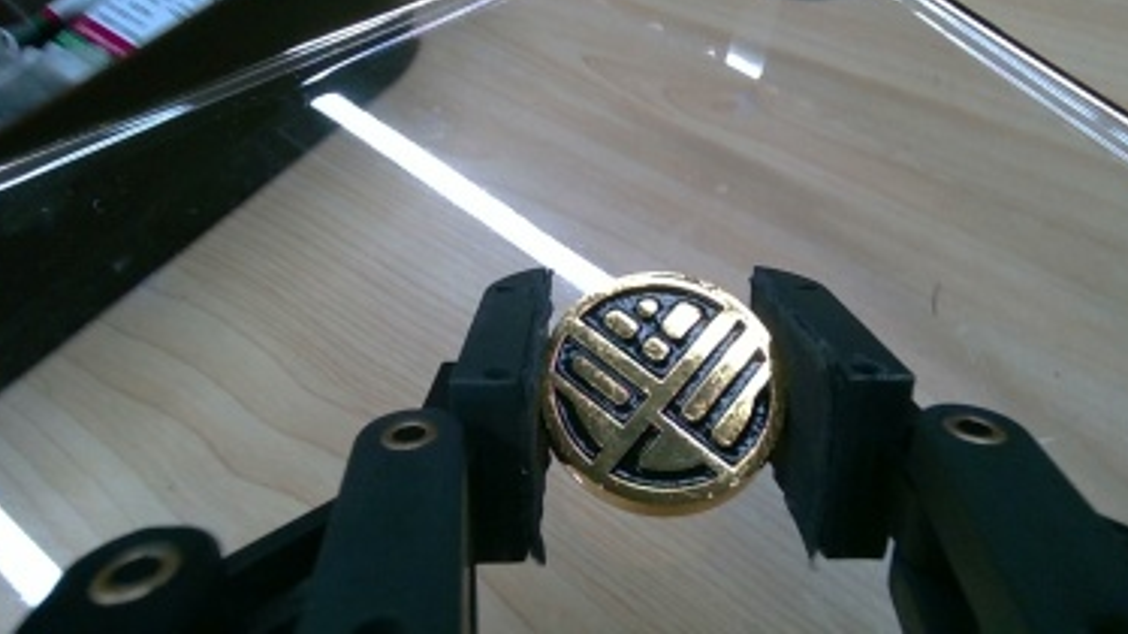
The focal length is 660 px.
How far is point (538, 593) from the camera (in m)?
0.151
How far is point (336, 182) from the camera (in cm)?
23.5
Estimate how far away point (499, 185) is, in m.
0.228
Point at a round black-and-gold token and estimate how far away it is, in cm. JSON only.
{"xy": [662, 403], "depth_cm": 8.3}
